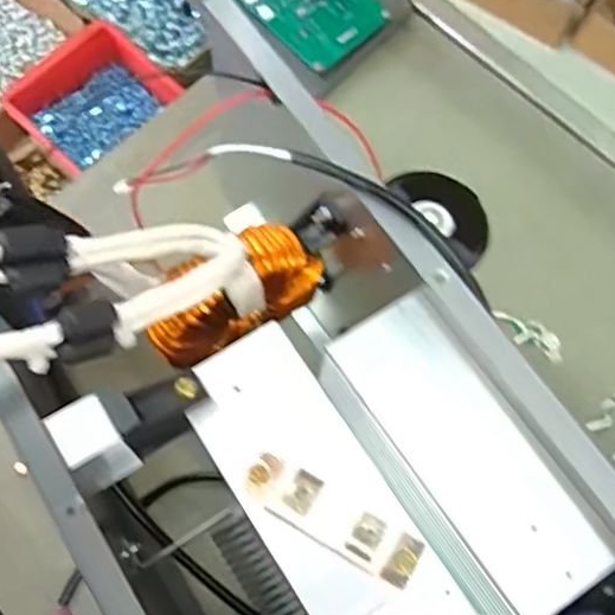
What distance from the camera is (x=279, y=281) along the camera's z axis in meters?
0.404

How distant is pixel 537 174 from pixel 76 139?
43.6cm

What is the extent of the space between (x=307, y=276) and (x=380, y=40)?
0.318 meters

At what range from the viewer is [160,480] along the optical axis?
0.518 metres

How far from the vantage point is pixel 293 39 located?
25.74 inches

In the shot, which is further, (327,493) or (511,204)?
(511,204)

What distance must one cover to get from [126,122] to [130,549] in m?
0.448

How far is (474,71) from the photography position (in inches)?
25.36

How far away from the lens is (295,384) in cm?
35.6

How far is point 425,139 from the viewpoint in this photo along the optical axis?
63.7cm

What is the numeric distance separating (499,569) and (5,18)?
0.727m

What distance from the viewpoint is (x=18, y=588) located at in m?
0.489

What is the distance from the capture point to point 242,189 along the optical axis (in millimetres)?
628

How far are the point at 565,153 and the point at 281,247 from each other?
1.057ft

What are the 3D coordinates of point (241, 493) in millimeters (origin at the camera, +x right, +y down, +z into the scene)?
(-32, 90, 327)

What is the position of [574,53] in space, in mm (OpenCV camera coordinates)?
(230, -218, 648)

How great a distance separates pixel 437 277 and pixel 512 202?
0.326 meters

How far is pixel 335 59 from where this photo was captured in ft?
2.125

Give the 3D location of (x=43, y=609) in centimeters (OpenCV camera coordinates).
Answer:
(-19.5, 22.2, 48.4)

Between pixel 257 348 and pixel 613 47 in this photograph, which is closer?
pixel 257 348

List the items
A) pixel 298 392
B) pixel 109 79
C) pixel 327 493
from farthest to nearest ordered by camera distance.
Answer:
pixel 109 79 > pixel 298 392 > pixel 327 493

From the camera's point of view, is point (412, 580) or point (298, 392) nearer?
point (412, 580)

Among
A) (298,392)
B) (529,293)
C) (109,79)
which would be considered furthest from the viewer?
(109,79)
